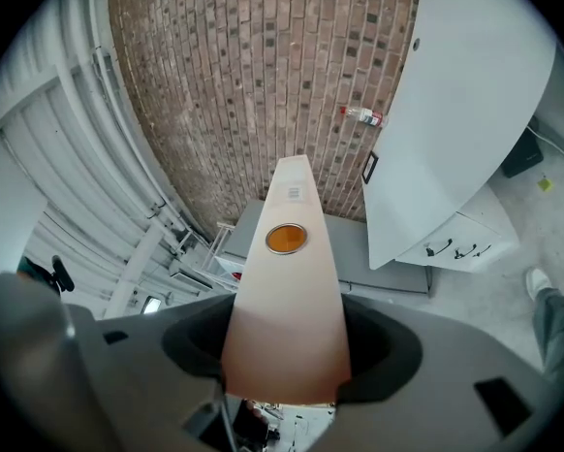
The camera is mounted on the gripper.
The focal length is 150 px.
Measured from the camera, pixel [261, 133] is 0.778m away.
Looking through the camera, pixel [340, 133] is about 0.662m away.
The 3D distance between pixel [261, 133] and pixel [340, 133] comes to 0.453m.
The straight-line distance between pixel [160, 194] and pixel [227, 101] is 1.169m.
Measured in 3D, the distance from pixel [180, 219] to pixel [189, 280] is 1.167m.
The camera sees pixel [180, 219] at a depth of 1.614m.
